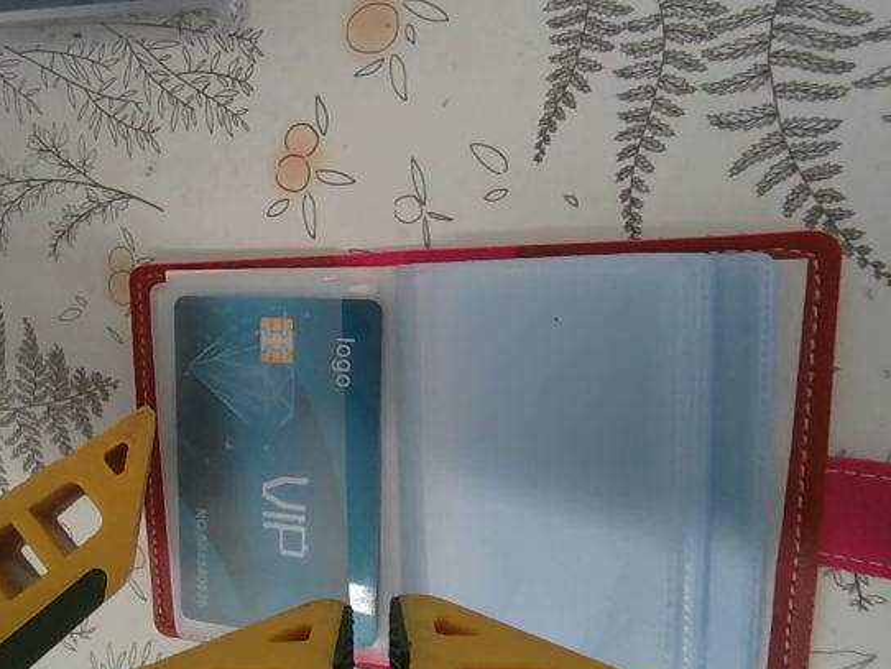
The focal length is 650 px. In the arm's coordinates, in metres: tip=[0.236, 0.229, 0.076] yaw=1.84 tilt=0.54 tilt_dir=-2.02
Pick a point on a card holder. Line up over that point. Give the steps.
Card holder: at (498, 258)
Going straight down, the gripper lands at: (473, 520)
Gap right in the picture ~ 0.003 m
Gap up in the picture ~ 0.057 m
Picture right, in the arm's axes = (cos(yaw), sin(yaw)) = (cos(1.84), sin(1.84)) = (-0.266, 0.964)
Picture up, in the arm's axes = (-sin(yaw), cos(yaw)) = (-0.964, -0.266)
Move = gap right * picture right + gap up * picture up = 0.003 * (-0.266, 0.964) + 0.057 * (-0.964, -0.266) = (-0.056, -0.012) m
New position = tip + move = (0.236, 0.229) + (-0.056, -0.012) = (0.180, 0.217) m
Distance to move = sqrt((-0.056)**2 + (-0.012)**2) = 0.057 m
Lined up before moving (within 0.02 m)? 0.057 >= 0.02, so no
